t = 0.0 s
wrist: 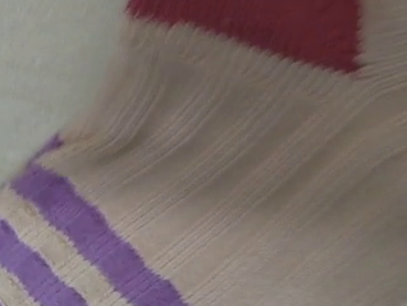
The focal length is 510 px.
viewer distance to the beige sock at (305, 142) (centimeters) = 11.7
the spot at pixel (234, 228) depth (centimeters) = 12.7
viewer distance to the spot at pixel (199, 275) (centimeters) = 13.3
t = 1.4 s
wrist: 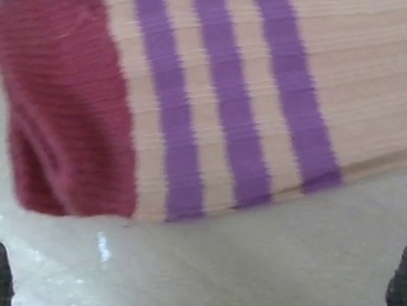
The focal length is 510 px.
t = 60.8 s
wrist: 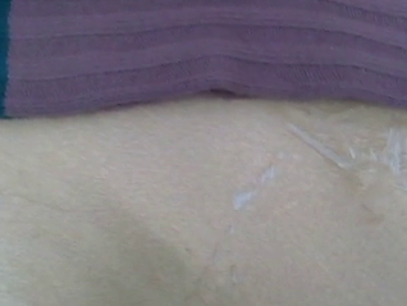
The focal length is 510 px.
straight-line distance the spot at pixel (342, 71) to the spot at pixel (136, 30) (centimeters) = 7.4
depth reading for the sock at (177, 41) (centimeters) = 16.3
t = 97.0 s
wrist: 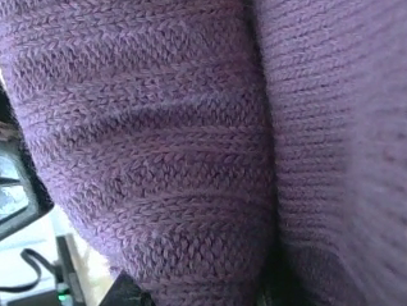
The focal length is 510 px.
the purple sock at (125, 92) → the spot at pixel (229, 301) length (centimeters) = 3.7
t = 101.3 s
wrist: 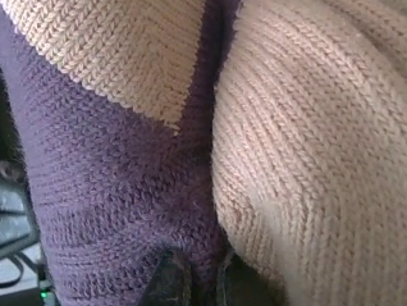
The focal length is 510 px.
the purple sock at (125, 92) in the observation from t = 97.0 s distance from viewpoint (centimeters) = 8.1
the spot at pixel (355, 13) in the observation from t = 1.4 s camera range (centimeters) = 17.1
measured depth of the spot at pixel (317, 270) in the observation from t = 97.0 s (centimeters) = 8.2
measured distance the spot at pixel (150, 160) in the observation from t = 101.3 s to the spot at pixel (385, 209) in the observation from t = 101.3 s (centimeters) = 3.6
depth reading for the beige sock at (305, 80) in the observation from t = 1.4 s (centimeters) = 16.7
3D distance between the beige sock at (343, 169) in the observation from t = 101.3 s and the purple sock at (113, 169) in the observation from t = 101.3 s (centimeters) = 3.6
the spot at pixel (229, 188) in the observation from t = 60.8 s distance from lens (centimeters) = 16.6
